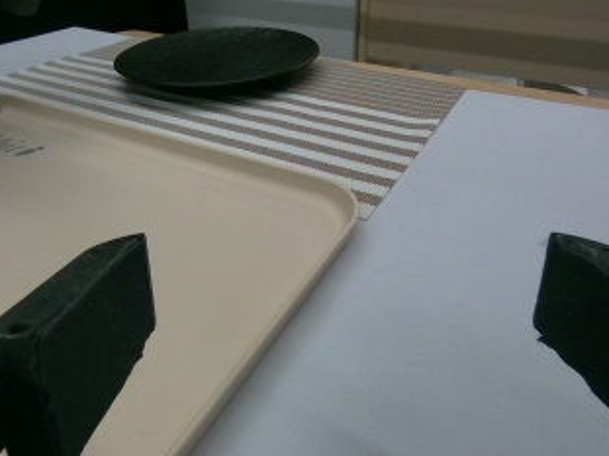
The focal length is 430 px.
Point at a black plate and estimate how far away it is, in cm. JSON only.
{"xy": [208, 59], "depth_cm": 46.2}
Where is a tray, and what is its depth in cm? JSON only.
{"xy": [57, 181], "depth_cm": 27.6}
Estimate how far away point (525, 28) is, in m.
1.234
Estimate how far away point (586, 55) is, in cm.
120.0
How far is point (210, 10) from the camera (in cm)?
167.1
